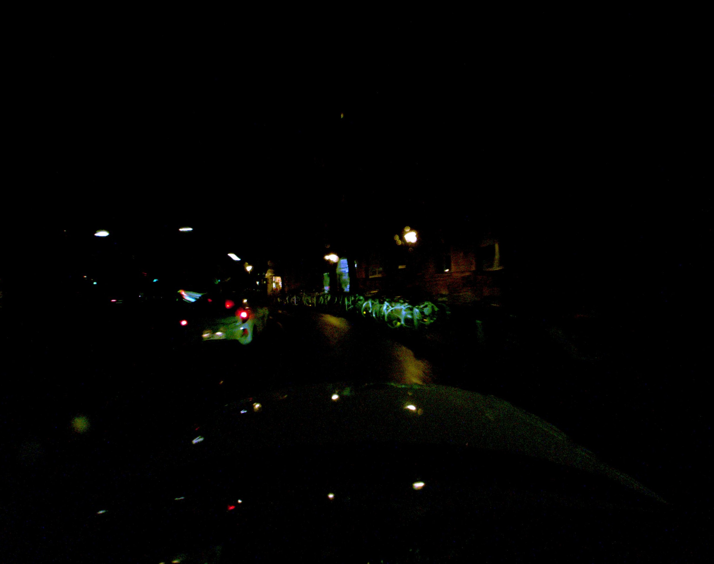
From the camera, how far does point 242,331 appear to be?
591cm

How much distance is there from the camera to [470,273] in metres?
12.4

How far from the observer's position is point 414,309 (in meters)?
8.54

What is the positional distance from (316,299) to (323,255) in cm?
868

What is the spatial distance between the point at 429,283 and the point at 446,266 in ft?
4.93

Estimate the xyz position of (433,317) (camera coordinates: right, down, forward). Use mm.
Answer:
(2395, 1232, 8928)

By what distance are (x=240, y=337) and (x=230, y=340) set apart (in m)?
0.20

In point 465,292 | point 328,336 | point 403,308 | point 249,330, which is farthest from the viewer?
point 465,292

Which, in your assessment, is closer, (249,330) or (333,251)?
(249,330)

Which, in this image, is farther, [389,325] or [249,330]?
[389,325]

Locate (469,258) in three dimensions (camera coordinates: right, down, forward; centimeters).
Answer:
(506, -101, 1258)

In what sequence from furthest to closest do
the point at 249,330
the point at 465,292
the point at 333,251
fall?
1. the point at 333,251
2. the point at 465,292
3. the point at 249,330

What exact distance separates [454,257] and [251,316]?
35.0 feet

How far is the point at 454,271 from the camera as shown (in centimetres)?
1375

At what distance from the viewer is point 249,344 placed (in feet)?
19.5

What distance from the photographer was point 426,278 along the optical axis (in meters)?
15.6

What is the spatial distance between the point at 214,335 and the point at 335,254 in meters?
18.2

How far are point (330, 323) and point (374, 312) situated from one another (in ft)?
5.95

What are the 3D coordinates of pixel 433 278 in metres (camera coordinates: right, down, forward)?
(4.06, -0.12, 15.08)

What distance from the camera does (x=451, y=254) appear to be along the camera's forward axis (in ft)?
45.8

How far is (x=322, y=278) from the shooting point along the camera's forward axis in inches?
1030

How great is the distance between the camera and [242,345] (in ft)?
19.3
